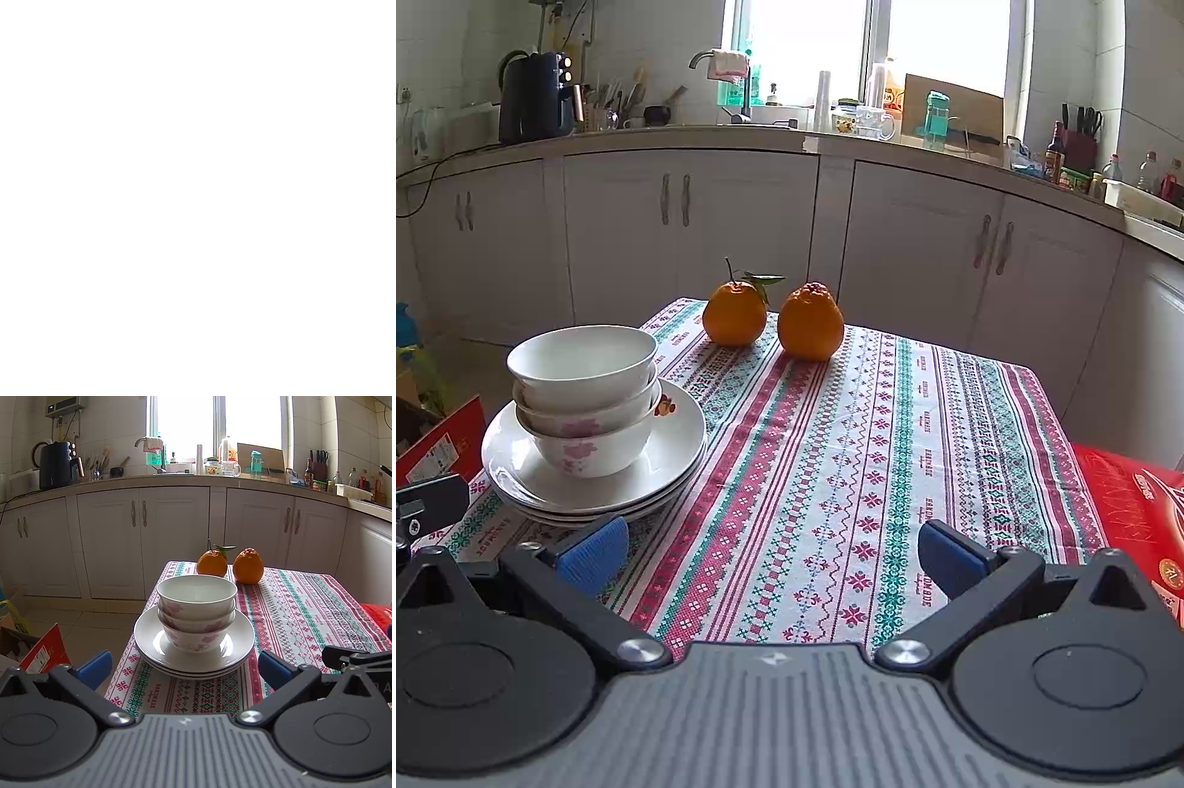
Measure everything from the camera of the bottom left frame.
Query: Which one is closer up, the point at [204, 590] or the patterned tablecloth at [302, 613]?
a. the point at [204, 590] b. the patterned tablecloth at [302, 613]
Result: a. the point at [204, 590]
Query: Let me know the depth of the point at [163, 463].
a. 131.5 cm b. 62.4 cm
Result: a. 131.5 cm
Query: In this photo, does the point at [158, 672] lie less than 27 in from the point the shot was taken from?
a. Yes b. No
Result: a. Yes
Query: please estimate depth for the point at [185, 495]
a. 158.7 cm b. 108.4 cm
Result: b. 108.4 cm
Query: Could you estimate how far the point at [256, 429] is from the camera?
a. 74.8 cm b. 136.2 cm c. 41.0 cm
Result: b. 136.2 cm
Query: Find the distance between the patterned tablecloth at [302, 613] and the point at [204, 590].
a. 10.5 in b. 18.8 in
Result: a. 10.5 in
